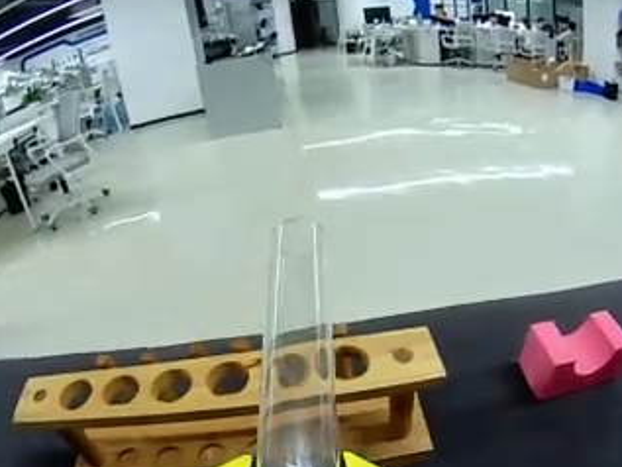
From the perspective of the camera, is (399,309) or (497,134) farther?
(497,134)

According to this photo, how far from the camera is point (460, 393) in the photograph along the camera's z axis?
260 millimetres

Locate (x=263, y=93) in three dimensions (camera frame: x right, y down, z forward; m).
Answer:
(-0.408, -1.258, 3.529)

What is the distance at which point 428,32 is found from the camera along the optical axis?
5740 mm

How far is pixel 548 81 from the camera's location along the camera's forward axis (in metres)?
4.936

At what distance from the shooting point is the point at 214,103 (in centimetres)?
351.4

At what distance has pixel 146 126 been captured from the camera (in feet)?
15.424

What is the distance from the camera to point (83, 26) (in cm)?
483.0

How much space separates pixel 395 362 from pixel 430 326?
0.474ft

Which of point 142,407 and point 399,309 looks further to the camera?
point 399,309

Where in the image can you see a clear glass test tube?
(293, 342)

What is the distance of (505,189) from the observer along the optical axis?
238.9cm

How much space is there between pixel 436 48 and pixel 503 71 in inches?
43.15

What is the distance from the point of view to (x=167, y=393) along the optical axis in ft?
0.639

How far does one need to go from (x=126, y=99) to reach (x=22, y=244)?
104.36 inches

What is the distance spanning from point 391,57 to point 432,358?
652.7 cm

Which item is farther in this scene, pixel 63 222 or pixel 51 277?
pixel 63 222

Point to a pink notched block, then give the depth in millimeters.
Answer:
(575, 354), 239 millimeters

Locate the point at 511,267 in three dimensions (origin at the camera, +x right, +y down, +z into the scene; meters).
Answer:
(0.893, 0.126, 1.703)

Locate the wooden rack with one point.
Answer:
(228, 391)
